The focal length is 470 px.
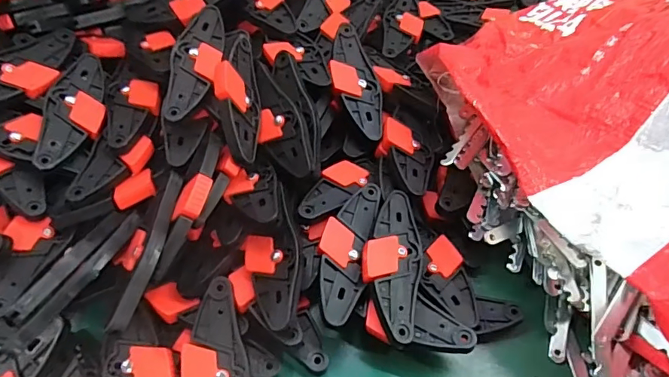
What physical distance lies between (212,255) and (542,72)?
339mm

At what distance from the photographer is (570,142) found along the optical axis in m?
0.381

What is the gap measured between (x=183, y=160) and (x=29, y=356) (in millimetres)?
182

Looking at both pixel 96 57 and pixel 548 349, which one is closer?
pixel 548 349

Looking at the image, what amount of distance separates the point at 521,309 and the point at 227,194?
267mm

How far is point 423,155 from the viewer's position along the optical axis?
1.418 ft

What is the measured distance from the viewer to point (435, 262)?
0.406m

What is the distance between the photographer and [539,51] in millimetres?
454

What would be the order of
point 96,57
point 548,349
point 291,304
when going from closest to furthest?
1. point 291,304
2. point 548,349
3. point 96,57

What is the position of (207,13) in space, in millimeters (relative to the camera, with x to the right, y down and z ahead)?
(-117, -160, 434)

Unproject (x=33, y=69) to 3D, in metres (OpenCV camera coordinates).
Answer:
(-0.259, -0.102, 0.407)

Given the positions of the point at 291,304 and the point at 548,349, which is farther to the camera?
the point at 548,349

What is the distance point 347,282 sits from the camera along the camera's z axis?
36.6 cm

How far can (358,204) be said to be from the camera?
1.322 feet

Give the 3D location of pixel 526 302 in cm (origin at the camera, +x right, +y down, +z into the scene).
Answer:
(16.5, 9.8, 40.5)

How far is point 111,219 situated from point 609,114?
0.403 meters

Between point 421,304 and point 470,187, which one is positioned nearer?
point 421,304

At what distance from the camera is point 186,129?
0.413 m

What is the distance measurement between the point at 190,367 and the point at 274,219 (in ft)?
0.401

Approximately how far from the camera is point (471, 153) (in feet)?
1.359

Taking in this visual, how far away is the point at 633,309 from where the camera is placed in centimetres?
36.4

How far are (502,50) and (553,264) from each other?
0.706 ft

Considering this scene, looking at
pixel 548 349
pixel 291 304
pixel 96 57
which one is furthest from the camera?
pixel 96 57
